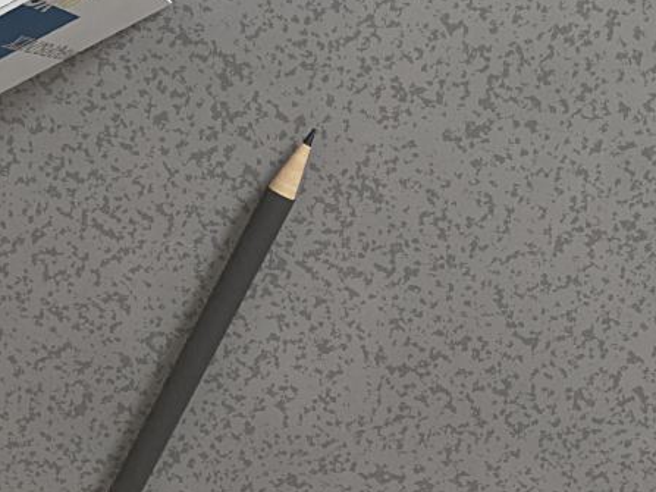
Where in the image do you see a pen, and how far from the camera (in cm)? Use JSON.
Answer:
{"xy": [201, 345], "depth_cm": 17.1}

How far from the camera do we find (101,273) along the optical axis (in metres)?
0.176

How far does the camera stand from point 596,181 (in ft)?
0.573

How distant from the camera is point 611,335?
0.598 ft

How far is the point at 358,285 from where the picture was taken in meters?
0.178

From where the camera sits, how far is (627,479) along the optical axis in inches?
7.48
